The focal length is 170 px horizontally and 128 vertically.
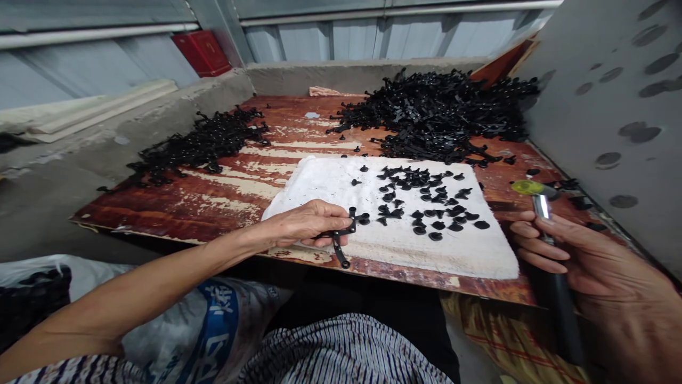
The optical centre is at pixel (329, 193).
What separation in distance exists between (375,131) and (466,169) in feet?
0.868

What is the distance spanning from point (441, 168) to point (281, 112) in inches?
22.75

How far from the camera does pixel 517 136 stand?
41.0cm

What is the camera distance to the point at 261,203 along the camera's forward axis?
1.046 ft

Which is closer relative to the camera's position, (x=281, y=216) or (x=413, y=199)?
(x=281, y=216)

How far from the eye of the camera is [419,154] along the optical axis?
1.155 ft

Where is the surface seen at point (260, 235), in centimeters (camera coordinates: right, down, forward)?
(-7.1, 5.7, 17.1)

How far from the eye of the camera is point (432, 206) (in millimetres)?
269

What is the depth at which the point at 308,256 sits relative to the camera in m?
0.241

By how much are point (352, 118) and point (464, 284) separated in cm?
55.0

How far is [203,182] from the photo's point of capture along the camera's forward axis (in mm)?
369

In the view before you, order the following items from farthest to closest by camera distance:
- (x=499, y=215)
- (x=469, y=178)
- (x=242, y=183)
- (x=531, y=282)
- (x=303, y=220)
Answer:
1. (x=242, y=183)
2. (x=469, y=178)
3. (x=499, y=215)
4. (x=531, y=282)
5. (x=303, y=220)

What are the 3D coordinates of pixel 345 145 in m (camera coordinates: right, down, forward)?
(0.044, -0.167, 0.436)

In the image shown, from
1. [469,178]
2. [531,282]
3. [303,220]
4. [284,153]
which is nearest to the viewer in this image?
[303,220]

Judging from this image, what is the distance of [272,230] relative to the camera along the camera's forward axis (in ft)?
0.562

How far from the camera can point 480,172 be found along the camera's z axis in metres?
0.343

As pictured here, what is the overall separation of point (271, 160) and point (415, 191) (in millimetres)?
336

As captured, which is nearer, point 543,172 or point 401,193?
point 401,193

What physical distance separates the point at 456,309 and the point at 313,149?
3.208 ft

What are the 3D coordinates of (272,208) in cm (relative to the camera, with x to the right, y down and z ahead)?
(-9.9, 3.5, 29.0)

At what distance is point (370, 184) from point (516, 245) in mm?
226

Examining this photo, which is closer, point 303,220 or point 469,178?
point 303,220

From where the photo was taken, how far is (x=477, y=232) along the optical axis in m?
0.231
